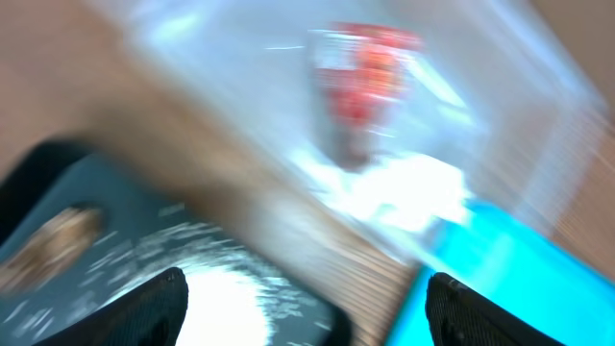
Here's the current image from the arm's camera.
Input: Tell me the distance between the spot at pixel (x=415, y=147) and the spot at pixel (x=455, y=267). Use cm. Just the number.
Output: 12.9
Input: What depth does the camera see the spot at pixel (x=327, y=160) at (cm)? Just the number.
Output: 28.7
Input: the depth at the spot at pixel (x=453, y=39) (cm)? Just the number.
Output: 32.9
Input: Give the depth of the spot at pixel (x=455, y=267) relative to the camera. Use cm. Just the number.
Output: 31.7
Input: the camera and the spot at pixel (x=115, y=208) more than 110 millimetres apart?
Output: Yep.
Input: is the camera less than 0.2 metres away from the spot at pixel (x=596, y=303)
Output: Nope.
